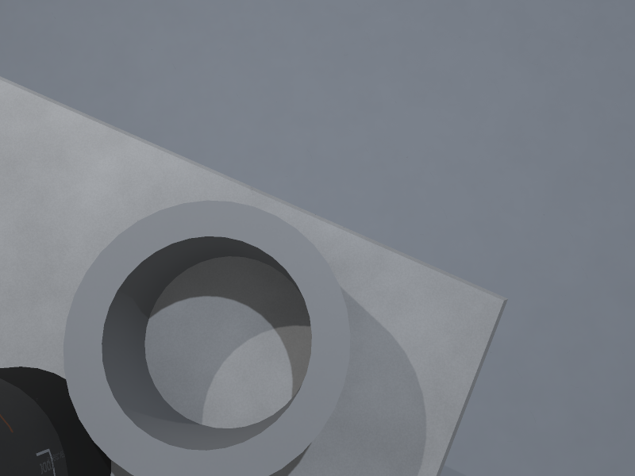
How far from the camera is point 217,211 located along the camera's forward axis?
0.666ft

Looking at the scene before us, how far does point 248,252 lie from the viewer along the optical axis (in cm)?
22.9

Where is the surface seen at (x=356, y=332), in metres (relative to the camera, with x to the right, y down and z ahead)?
(0.018, 0.042, 0.241)

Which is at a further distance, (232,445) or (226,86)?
(226,86)

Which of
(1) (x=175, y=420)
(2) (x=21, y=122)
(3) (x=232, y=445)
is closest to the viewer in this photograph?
(3) (x=232, y=445)

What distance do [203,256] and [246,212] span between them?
4.6 cm

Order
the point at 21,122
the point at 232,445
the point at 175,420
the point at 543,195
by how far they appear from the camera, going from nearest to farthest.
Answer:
the point at 232,445 < the point at 175,420 < the point at 21,122 < the point at 543,195

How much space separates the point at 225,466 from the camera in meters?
0.186

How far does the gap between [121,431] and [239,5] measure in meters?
0.925

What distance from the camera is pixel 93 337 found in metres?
0.195

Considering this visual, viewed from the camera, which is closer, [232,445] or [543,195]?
[232,445]

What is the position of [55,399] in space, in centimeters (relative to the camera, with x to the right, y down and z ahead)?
(-10.3, 6.4, 21.2)

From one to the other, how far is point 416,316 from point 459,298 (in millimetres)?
21

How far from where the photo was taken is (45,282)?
247 millimetres

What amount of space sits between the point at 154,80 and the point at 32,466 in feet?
2.851

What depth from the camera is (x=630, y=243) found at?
0.882m

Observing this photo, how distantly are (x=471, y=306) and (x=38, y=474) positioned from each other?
180 mm

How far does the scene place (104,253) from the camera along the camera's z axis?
0.657ft

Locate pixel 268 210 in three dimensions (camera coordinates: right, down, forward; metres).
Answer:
(-0.023, -0.013, 0.252)

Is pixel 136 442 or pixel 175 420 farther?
pixel 175 420

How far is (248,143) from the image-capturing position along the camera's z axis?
3.020ft

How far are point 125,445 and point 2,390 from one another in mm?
48

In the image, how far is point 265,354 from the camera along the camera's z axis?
0.787ft
